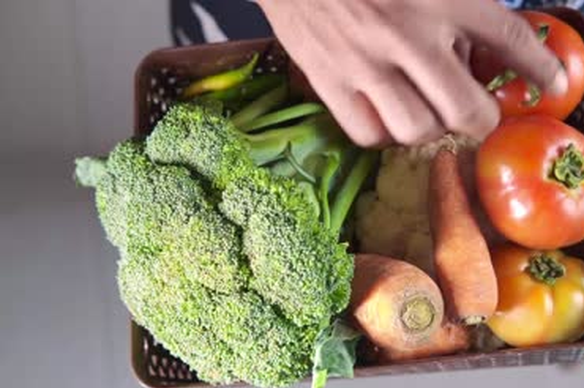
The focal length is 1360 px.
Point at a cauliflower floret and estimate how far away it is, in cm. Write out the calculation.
Position in the image: (408, 204)
Endpoints: (374, 253), (455, 136)
Apparent size = sqrt((455 - 374)^2 + (253 - 136)^2) = 142 px
Actual size: about 8.1 cm
Depth = focal length * actual size / apparent size = 1360 * 8.1 / 142 = 77.6 cm
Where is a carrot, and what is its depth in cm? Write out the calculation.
Position in the image: (460, 245)
Endpoints: (439, 150), (475, 322)
Apparent size = sqrt((475 - 439)^2 + (322 - 150)^2) = 176 px
Actual size: about 9.5 cm
Depth = focal length * actual size / apparent size = 1360 * 9.5 / 176 = 73.4 cm
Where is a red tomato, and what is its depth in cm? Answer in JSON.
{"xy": [542, 182], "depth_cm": 72.5}
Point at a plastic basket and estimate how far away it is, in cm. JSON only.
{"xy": [273, 60], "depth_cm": 79.6}
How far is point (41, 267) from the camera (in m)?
0.97
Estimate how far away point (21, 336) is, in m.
0.96
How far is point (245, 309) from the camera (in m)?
0.69
